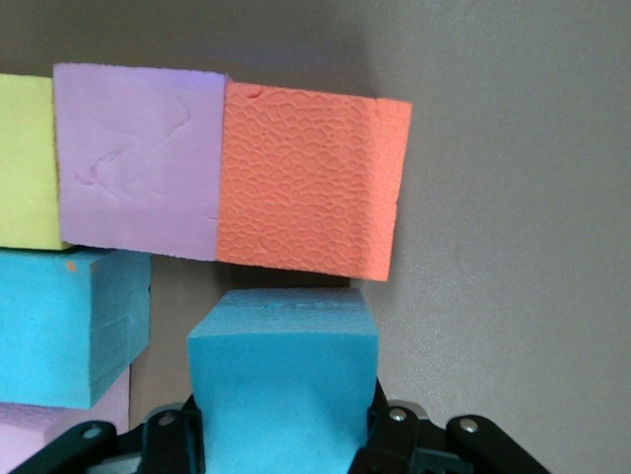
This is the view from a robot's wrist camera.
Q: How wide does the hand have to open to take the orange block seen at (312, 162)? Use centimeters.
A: 5.8
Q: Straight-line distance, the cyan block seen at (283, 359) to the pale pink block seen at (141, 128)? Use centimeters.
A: 8.9
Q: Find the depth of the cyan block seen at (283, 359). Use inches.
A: 4.5
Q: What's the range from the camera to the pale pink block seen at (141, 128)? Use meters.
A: 0.127
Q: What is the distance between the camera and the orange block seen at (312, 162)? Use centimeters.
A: 12.2
